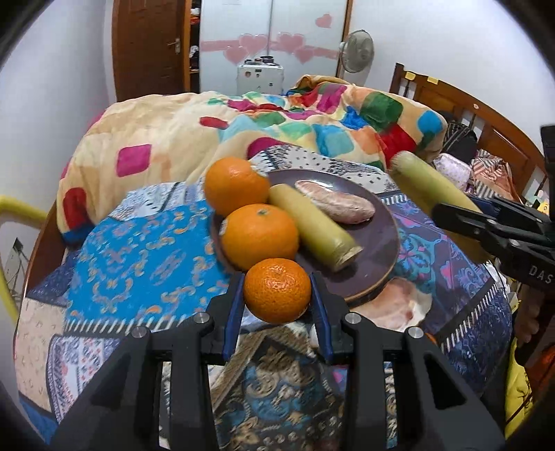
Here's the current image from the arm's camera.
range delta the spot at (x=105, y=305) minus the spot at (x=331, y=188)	-12.7 centimetres
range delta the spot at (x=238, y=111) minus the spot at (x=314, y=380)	56.0 centimetres
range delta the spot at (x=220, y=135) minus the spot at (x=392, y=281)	29.2 centimetres
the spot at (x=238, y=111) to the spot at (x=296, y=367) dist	76.4 centimetres
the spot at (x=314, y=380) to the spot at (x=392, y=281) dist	11.5 centimetres
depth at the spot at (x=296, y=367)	12.8 centimetres
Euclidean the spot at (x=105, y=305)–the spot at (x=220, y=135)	43.6 centimetres
